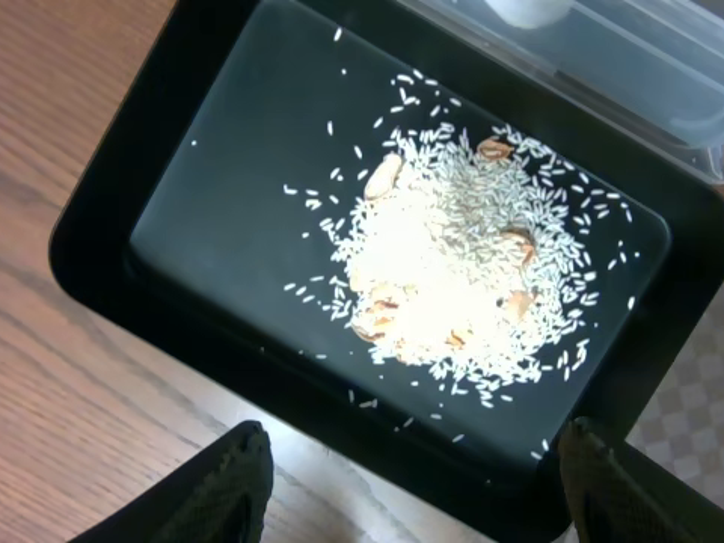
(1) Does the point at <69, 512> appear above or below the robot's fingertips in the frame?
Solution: Below
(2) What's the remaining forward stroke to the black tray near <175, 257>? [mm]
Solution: 164 mm
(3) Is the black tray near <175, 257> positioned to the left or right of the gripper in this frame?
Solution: Left
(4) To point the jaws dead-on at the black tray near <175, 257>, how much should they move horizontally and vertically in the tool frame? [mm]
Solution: Left: 125 mm, down: 34 mm
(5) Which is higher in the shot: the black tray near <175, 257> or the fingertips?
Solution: The black tray near <175, 257>
